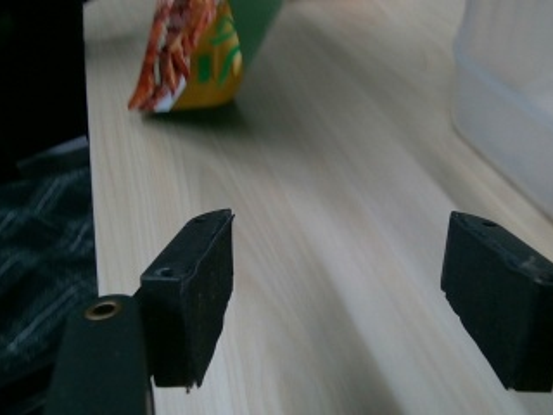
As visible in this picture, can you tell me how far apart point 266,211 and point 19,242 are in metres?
0.176

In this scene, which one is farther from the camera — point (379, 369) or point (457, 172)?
point (457, 172)

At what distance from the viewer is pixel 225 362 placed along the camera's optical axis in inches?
6.17

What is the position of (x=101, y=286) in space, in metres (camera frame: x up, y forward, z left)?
(-0.039, 0.194, 0.087)

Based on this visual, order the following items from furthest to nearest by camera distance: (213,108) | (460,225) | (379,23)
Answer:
(379,23) → (213,108) → (460,225)

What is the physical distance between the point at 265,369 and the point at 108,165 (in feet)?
0.570

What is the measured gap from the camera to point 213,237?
0.274 ft

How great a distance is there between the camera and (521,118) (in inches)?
5.90

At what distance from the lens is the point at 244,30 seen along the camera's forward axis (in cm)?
20.4

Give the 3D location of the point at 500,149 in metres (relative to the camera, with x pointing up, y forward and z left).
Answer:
(0.028, 0.174, -0.109)

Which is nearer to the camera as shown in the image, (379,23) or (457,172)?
(457,172)

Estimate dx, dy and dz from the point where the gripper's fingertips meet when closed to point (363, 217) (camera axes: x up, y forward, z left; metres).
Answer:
(0.002, 0.075, -0.027)

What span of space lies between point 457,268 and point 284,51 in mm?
256

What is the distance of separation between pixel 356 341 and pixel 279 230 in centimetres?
6.7

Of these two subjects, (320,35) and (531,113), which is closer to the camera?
(531,113)

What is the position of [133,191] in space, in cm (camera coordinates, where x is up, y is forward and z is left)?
(1.0, 23.3, 8.5)

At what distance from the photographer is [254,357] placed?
0.155 metres

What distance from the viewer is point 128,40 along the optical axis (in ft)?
1.196

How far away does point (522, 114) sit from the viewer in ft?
0.487

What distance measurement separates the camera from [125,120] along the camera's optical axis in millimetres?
282

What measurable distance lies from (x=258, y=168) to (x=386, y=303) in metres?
0.108

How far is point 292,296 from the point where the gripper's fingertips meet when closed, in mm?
67

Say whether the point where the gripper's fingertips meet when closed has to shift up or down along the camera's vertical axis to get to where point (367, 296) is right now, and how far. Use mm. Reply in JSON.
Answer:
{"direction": "down", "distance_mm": 32}

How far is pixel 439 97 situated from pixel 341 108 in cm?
6.2

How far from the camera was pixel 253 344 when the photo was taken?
6.25 inches

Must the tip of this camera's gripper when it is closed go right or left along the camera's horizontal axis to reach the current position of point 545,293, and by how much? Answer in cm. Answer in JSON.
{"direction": "right", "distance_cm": 3.1}

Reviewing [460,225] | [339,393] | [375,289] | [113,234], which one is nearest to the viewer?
[460,225]
